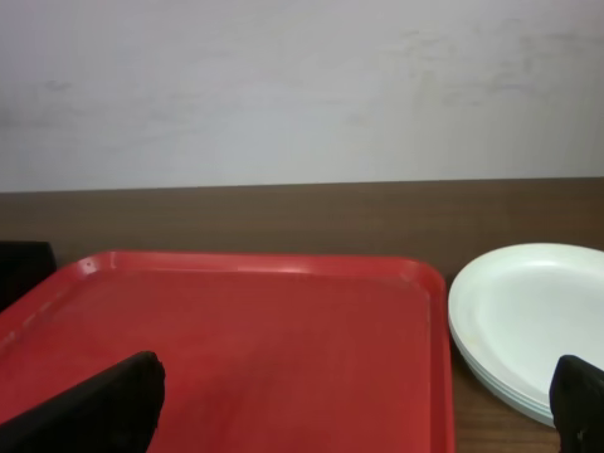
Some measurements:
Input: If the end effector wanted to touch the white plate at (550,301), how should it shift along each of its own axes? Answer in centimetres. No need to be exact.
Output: 17 to the right, 13 down and 22 forward
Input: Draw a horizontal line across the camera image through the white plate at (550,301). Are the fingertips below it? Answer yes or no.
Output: Yes.
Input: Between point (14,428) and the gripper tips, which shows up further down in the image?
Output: Point (14,428).
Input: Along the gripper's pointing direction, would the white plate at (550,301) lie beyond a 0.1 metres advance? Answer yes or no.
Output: Yes.
